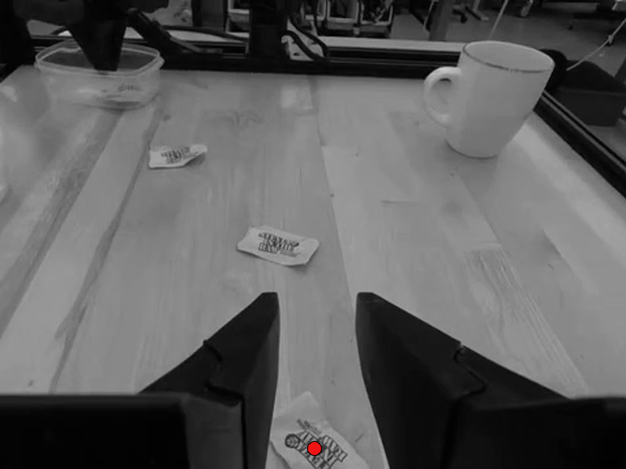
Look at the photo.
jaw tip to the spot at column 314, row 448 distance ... 147 millimeters
